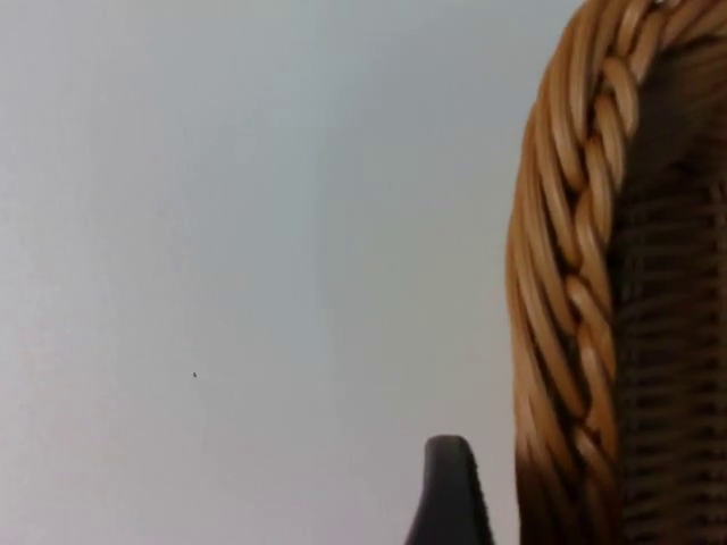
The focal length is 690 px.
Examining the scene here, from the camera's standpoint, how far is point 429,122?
0.576 ft

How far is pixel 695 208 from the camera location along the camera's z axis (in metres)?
0.163

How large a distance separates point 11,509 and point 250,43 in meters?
0.127

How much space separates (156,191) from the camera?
0.561 ft

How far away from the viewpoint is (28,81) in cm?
16.7

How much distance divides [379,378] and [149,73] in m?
0.094

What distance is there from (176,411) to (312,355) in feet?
0.118

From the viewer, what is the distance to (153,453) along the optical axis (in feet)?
0.567

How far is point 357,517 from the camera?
0.178m

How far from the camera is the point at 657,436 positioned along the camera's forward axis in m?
0.166

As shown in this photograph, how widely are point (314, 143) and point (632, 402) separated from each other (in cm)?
9.8

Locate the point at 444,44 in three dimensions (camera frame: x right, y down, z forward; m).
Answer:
(0.019, -0.060, 0.175)

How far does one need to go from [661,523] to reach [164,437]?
0.121 meters

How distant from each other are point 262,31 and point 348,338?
79 millimetres

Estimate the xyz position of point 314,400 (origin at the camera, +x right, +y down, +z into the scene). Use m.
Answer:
(-0.014, 0.029, 0.176)

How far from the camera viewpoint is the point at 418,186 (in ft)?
0.577

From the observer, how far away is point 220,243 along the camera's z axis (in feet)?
0.566

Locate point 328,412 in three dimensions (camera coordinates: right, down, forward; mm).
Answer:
(-10, 32, 176)
